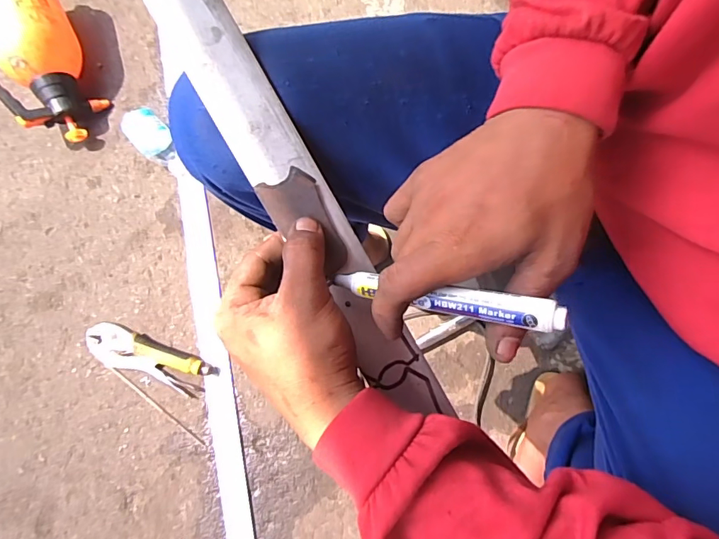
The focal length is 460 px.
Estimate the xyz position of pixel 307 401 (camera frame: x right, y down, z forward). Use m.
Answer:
(-0.026, 0.066, 0.230)

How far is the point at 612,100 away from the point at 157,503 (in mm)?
746

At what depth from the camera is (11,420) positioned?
2.297ft

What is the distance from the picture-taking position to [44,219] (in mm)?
776

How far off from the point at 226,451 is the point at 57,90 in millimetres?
649

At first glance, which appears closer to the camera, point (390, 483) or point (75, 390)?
point (390, 483)

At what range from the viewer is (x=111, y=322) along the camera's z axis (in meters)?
0.732

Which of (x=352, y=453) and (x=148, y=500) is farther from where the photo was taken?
(x=148, y=500)

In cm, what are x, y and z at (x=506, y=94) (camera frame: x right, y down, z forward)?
(7.9, -9.5, 24.6)

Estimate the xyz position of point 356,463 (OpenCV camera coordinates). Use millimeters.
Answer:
(-1, 93, 218)

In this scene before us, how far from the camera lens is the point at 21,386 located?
71.3cm

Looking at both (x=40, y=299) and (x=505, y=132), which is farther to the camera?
(x=40, y=299)

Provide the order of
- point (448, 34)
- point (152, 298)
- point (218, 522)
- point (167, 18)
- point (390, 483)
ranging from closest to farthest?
point (390, 483), point (167, 18), point (448, 34), point (218, 522), point (152, 298)

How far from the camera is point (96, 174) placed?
0.797 meters

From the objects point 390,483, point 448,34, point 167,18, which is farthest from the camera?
point 448,34

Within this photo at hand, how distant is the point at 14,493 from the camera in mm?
673

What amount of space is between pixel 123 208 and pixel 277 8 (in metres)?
0.462

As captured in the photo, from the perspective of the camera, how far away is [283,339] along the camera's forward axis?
234mm

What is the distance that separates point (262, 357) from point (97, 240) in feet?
2.181

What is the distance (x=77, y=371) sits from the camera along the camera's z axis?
716mm

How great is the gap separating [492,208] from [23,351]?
804 mm

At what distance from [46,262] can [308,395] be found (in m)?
0.731

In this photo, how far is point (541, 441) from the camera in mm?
569
